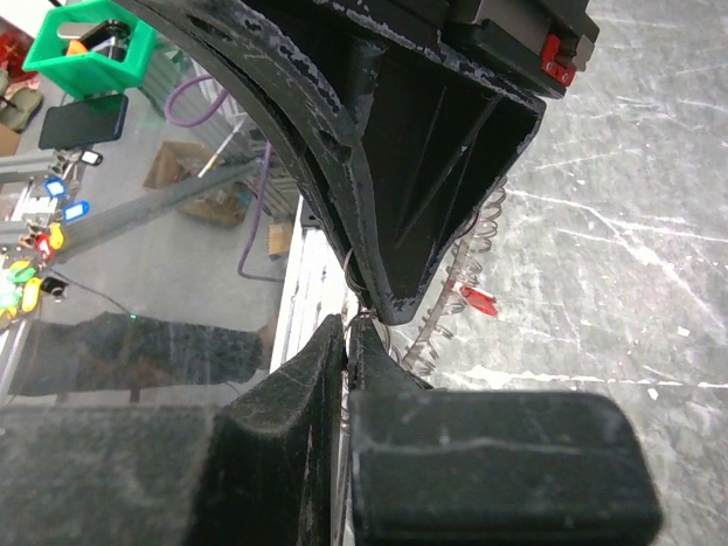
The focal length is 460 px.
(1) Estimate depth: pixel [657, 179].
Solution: Around 42.8 centimetres
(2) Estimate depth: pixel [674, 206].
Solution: Around 41.5 centimetres
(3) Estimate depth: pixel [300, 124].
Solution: Around 10.6 centimetres
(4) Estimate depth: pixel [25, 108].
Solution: Around 217.2 centimetres
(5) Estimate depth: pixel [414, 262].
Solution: Around 14.4 centimetres
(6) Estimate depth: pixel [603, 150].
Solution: Around 45.3 centimetres
